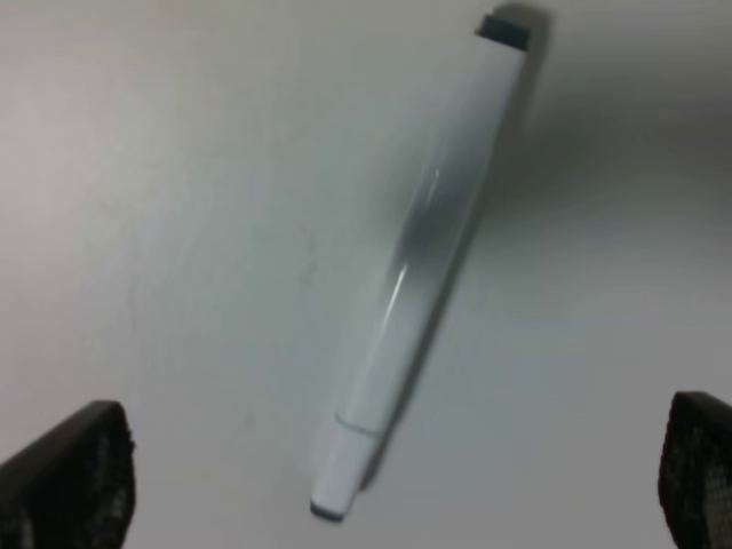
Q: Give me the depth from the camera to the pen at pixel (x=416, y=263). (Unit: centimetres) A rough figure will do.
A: 20 cm
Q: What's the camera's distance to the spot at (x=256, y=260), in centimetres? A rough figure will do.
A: 21 cm
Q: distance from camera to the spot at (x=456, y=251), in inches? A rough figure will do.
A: 8 in
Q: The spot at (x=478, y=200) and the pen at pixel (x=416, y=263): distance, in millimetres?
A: 25 mm
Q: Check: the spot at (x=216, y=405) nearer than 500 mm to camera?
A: yes
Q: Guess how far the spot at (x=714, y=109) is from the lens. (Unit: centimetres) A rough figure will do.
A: 18 cm
